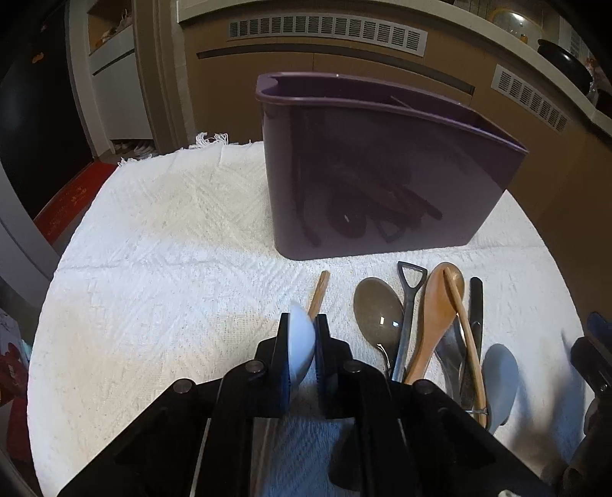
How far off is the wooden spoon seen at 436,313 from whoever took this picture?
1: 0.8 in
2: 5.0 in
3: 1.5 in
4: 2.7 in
2
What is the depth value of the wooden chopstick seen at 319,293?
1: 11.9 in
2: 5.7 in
2
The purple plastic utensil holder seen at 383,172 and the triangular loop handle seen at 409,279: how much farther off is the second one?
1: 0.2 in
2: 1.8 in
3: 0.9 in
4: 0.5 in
2
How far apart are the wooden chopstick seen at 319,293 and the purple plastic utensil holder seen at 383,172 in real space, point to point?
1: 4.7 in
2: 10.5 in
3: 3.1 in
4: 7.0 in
3
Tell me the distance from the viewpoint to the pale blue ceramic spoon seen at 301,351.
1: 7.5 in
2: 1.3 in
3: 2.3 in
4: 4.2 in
4
